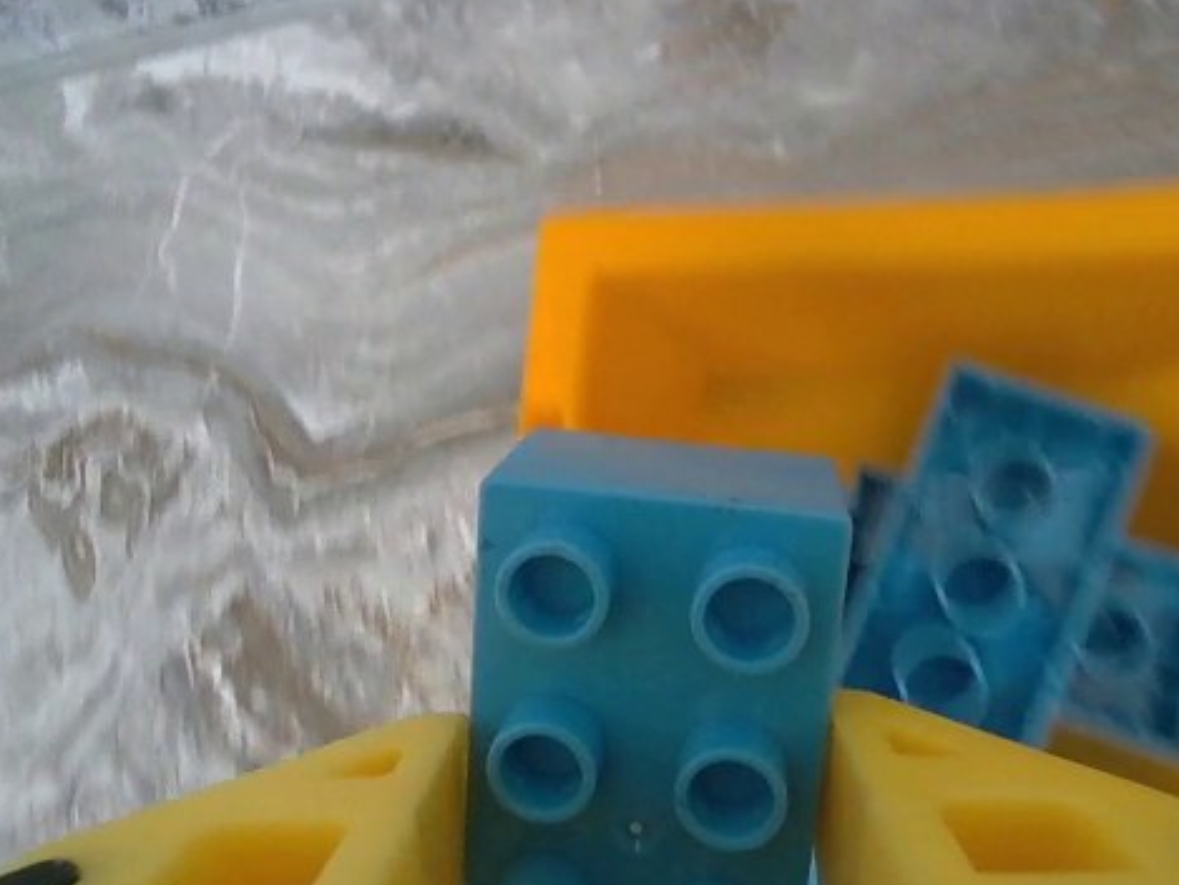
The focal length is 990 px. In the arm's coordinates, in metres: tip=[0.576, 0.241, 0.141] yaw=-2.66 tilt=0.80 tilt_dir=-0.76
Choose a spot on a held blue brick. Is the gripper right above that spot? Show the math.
Held blue brick: pixel (667, 742)
Going straight down, the gripper lands at: (640, 749)
Error right in the image ≈ 0.005 m
Error up in the image ≈ 0.002 m
Image right, in the arm's axes = (cos(yaw), sin(yaw)) = (cos(-2.66), sin(-2.66)) = (-0.886, -0.463)
Image up, in the arm's axes = (-sin(yaw), cos(yaw)) = (0.463, -0.886)
Move = error right × image right + error up × image up = 0.005 × (-0.886, -0.463) + 0.002 × (0.463, -0.886) = (-0.004, -0.004) m
New position = tip + move = (0.576, 0.241) + (-0.004, -0.004) = (0.572, 0.237) m
Length of the move = √((-0.004)² + (-0.004)²) = 0.006 m
Lined up (within 0.02 m)? 0.006 < 0.02, so yes
